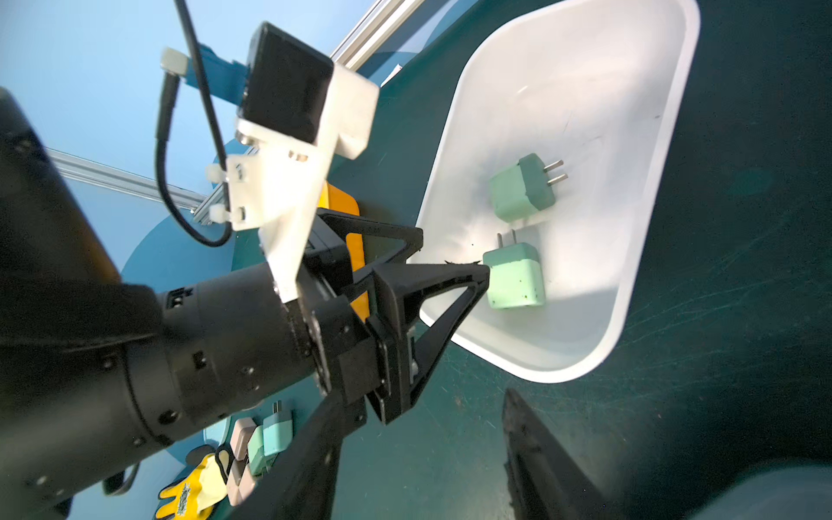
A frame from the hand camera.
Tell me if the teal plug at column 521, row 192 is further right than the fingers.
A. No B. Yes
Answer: B. Yes
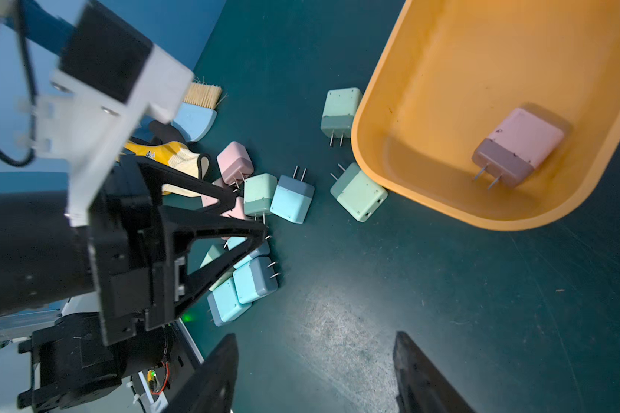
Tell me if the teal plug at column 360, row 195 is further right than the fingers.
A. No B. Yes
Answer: B. Yes
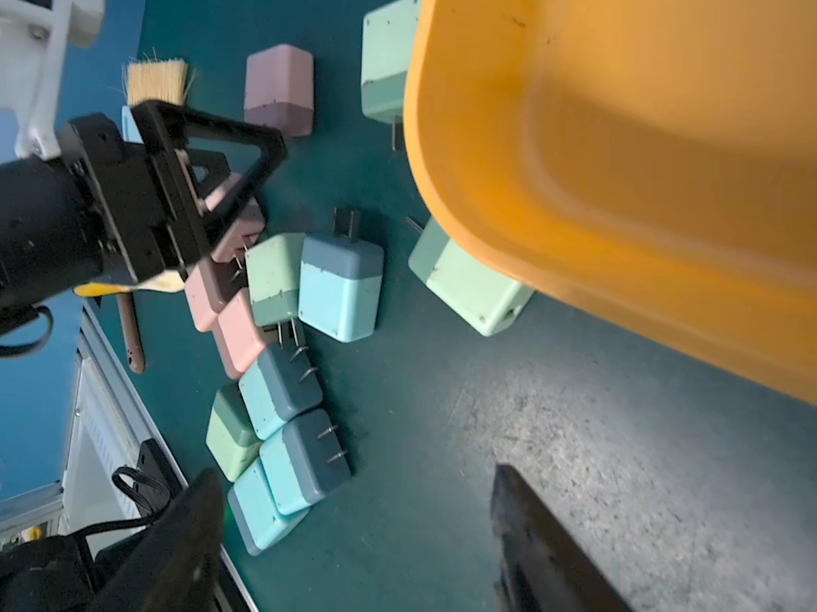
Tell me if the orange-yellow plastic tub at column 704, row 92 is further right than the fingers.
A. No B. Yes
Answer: B. Yes
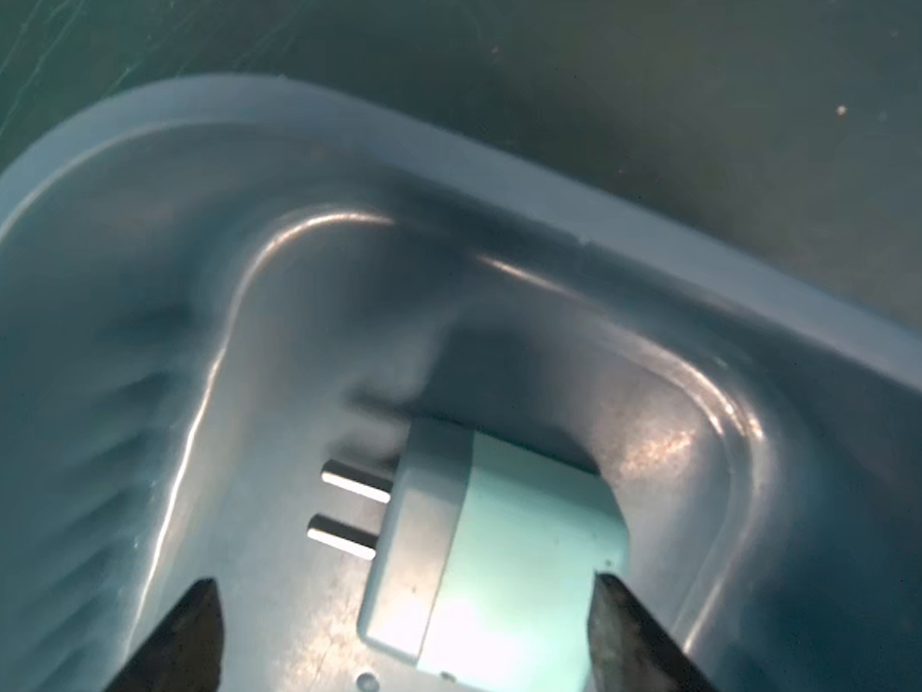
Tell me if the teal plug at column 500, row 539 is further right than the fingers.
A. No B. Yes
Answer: B. Yes
